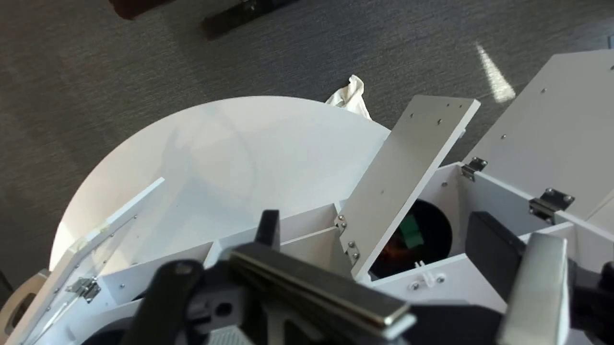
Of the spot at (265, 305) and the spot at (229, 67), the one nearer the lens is the spot at (265, 305).
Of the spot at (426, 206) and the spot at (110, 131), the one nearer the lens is the spot at (426, 206).
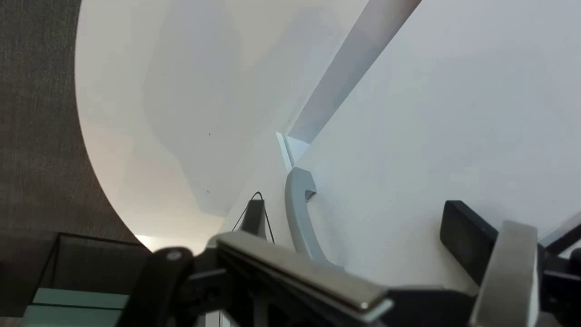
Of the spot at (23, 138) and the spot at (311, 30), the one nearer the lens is the spot at (311, 30).
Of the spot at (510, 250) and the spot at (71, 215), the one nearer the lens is the spot at (510, 250).
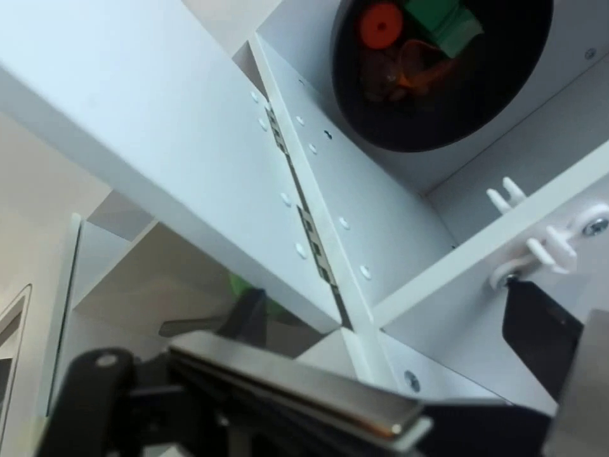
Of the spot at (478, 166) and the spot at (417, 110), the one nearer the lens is the spot at (417, 110).
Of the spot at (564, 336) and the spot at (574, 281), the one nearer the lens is the spot at (564, 336).
